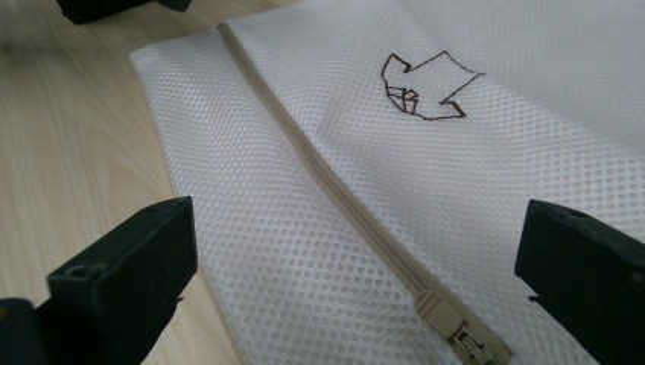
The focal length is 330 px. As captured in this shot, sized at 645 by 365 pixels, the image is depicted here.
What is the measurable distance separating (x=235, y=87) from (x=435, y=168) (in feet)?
0.46

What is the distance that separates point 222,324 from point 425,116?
5.90 inches

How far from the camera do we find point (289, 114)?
20.1cm

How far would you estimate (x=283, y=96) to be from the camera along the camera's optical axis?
0.694 feet

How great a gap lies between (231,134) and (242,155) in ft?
0.06

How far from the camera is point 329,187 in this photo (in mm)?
167

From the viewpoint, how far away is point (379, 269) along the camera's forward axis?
140 mm

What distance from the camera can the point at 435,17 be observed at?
248mm

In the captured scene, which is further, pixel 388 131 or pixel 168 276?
pixel 388 131

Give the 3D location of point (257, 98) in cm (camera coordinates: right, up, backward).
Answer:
(-4.1, 5.4, -21.2)

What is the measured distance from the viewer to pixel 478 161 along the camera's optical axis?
16.9 centimetres

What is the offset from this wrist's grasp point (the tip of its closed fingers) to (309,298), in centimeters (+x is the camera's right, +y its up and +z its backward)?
(-1.4, -4.1, -2.3)

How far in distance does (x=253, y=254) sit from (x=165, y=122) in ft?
0.37

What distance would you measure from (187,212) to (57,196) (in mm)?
144

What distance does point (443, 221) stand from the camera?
151mm

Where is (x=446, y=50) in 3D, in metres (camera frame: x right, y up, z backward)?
(0.084, 0.089, -0.223)

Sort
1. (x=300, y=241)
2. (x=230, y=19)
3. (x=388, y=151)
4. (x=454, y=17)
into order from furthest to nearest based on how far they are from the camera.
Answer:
(x=230, y=19) > (x=454, y=17) > (x=388, y=151) > (x=300, y=241)

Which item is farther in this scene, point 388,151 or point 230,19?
point 230,19

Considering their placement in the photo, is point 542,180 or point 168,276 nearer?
point 168,276

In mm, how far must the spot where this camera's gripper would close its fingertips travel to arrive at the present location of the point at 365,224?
44

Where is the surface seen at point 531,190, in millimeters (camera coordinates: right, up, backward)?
(99, -4, -155)

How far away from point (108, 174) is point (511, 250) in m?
0.21

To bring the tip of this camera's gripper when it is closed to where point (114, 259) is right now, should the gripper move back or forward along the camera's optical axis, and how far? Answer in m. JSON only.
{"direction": "back", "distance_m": 0.053}

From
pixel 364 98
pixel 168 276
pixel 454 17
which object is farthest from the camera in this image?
pixel 454 17

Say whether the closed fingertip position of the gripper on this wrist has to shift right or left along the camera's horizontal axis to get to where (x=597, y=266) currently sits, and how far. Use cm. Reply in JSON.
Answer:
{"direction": "right", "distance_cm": 4.8}

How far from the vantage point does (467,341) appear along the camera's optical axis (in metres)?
0.12

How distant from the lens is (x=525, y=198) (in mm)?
153
